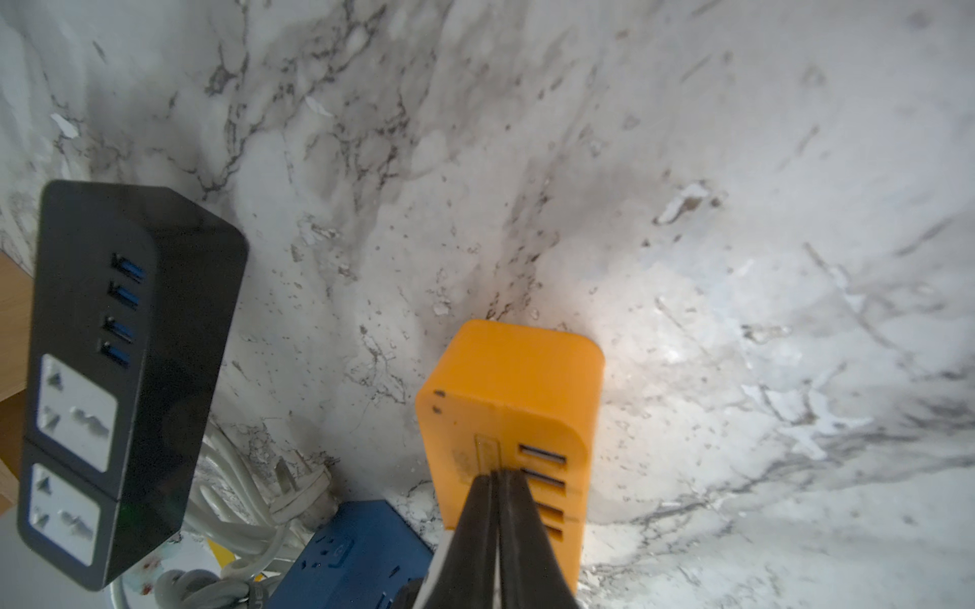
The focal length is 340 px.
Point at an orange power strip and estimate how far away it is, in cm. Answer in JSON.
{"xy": [509, 394], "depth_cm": 8.6}
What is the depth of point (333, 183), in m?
0.107
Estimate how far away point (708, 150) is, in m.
0.070
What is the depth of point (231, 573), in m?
0.216
